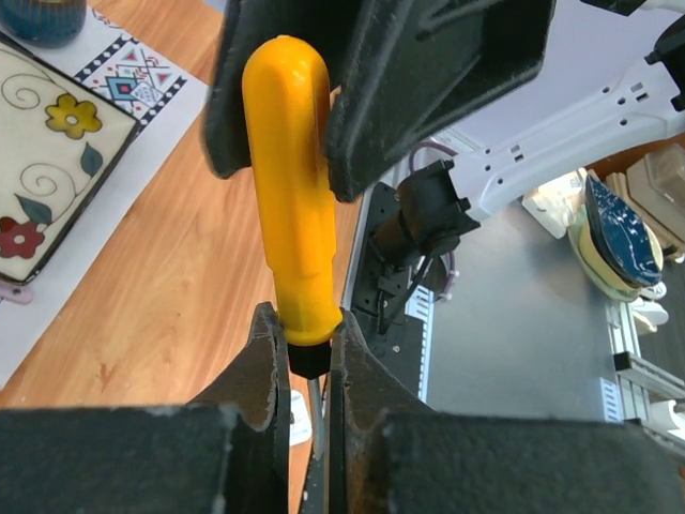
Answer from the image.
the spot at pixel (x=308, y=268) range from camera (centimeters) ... 11.1
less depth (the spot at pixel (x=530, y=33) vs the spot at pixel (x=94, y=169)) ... spot at pixel (x=530, y=33)
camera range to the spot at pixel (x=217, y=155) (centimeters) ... 9.5
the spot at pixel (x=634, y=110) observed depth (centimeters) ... 40.0
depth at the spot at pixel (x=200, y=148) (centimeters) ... 52.3
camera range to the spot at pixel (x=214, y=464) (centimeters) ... 3.1
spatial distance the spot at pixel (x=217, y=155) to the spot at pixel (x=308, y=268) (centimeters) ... 3.4
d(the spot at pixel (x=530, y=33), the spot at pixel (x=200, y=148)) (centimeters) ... 45.7
